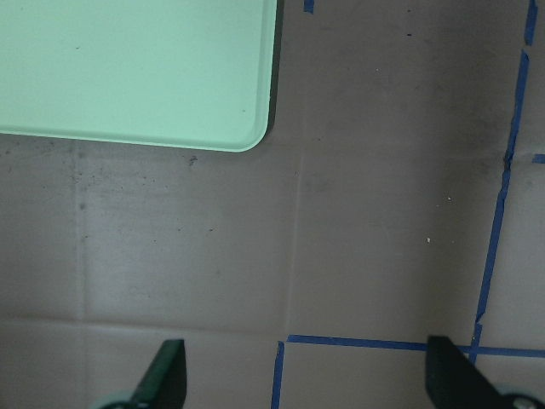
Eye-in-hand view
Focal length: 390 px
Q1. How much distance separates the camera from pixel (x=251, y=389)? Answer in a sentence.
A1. From the lens, pixel (x=251, y=389) is about 49.2 cm away.

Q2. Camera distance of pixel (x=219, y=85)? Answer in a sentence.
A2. Pixel (x=219, y=85) lies at roughly 42.5 cm from the camera.

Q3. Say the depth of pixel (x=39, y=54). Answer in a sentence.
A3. The estimated depth of pixel (x=39, y=54) from the camera is 41.7 cm.

